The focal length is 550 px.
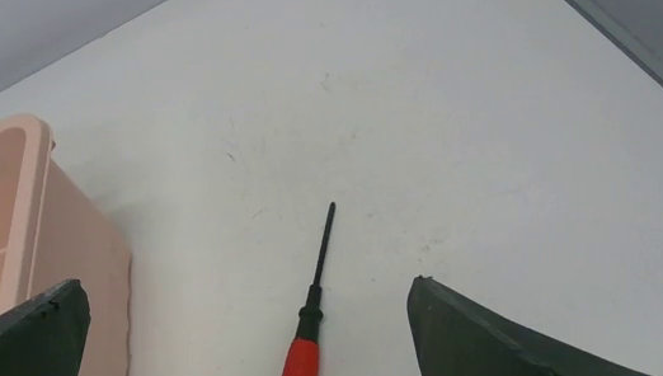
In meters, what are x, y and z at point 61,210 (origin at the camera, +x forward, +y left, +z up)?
(0.330, 0.172, -0.014)

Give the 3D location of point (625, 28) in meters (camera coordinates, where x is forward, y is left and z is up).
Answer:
(0.432, -0.207, 0.113)

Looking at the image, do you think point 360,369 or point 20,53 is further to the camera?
point 20,53

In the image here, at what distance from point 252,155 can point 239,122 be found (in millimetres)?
43

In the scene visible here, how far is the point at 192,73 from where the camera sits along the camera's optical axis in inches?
21.41

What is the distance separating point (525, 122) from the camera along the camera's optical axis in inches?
16.00

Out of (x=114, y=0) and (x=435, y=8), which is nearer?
(x=435, y=8)

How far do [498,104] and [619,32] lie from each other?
10.0 cm

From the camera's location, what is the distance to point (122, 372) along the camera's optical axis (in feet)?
1.18

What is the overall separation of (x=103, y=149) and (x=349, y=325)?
1.031ft

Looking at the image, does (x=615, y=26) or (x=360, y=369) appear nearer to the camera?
(x=360, y=369)

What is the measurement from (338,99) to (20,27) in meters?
0.42

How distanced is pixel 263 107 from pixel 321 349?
0.23m

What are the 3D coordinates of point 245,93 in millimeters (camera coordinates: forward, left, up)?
(504, 80, 87)

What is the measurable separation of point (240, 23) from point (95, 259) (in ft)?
1.00

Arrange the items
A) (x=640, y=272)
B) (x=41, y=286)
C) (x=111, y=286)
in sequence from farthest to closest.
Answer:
1. (x=111, y=286)
2. (x=640, y=272)
3. (x=41, y=286)

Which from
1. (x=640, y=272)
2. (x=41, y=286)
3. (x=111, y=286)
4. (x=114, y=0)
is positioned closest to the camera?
(x=41, y=286)

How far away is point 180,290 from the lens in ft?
1.31

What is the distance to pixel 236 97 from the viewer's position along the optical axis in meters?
0.51

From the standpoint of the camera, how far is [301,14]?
21.46 inches

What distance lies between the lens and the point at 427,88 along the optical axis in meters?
0.45

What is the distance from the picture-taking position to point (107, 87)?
573 millimetres

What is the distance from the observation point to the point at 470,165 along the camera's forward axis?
1.302 feet
